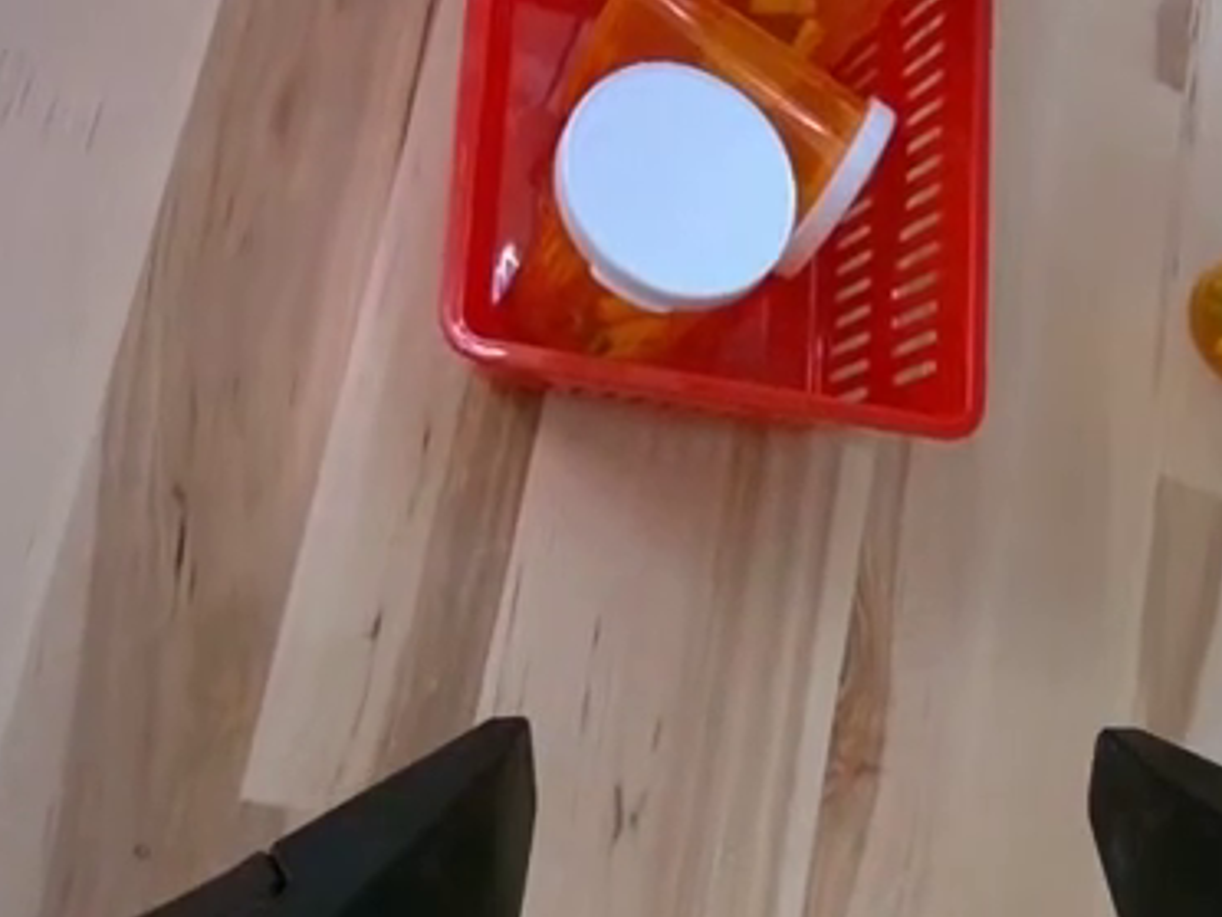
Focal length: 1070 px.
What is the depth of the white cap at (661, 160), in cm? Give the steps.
True size ~ 4.6 cm
Edge pixels: (618, 74), (731, 300)
Apparent size = sqrt((731 - 618)**2 + (300 - 74)**2) = 253 px
Distance = focal length * true size / apparent size = 1070 * 4.6 / 253 = 19.5 cm
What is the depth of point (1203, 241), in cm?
33.4
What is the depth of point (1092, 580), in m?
0.306
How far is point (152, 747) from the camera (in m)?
0.215
